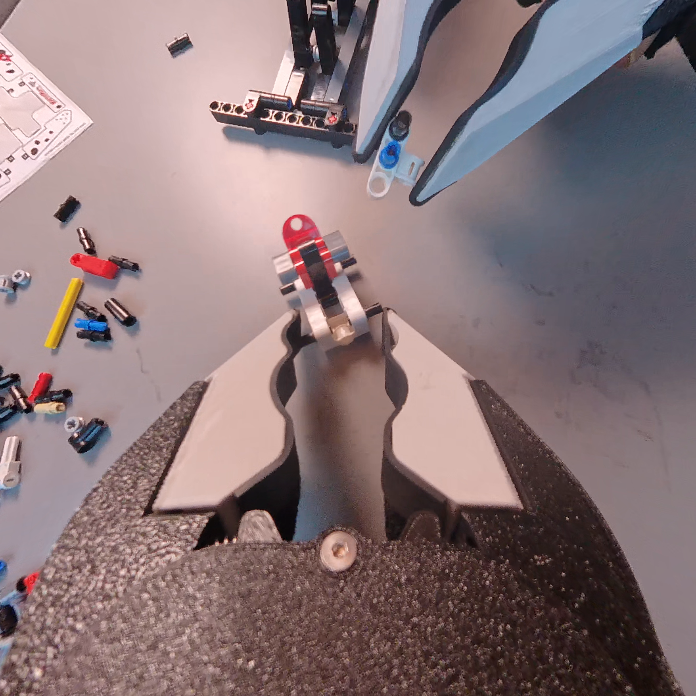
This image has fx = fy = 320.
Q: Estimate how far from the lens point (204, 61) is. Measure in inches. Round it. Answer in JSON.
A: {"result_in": 8}
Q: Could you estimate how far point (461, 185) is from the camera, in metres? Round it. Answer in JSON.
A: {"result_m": 0.17}
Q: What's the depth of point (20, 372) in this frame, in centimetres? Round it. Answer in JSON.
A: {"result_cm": 17}
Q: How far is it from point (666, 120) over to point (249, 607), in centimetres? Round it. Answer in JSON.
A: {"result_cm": 26}
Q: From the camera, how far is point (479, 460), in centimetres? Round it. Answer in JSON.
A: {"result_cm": 7}
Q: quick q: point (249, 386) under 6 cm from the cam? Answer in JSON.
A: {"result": false}
